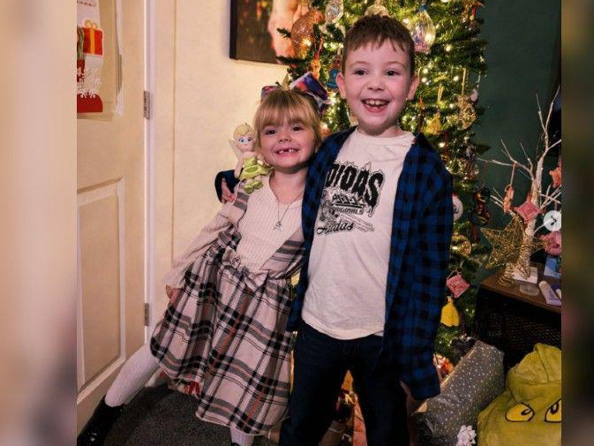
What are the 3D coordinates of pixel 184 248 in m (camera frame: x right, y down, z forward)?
(-0.62, 0.14, 2.81)

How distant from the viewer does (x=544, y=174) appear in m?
2.95

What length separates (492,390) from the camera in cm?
207

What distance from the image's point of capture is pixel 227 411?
1.68m

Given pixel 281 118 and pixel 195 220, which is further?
pixel 195 220

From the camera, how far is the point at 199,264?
5.91 feet

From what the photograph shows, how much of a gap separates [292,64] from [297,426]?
149 cm

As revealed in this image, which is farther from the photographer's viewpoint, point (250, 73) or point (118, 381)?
point (250, 73)

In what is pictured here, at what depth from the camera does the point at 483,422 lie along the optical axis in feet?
6.37

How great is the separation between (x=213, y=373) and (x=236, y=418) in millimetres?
168

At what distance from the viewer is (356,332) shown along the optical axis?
139cm

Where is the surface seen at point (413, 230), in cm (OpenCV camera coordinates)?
(32, 2, 135)

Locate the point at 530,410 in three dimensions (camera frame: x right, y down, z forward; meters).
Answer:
(0.89, 0.72, 1.82)

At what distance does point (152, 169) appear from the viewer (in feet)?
8.47

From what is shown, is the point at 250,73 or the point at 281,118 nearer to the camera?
the point at 281,118

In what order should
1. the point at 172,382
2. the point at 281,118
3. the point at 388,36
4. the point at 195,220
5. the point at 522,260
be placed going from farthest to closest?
the point at 195,220 > the point at 522,260 > the point at 172,382 > the point at 281,118 > the point at 388,36

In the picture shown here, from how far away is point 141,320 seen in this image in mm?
2597

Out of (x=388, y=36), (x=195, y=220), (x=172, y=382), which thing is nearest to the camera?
(x=388, y=36)

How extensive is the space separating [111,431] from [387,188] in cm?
161

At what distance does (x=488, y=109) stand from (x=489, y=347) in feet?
5.75

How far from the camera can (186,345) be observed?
1.77 m

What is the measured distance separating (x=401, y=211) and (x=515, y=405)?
1085 millimetres

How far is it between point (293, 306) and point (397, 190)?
494mm
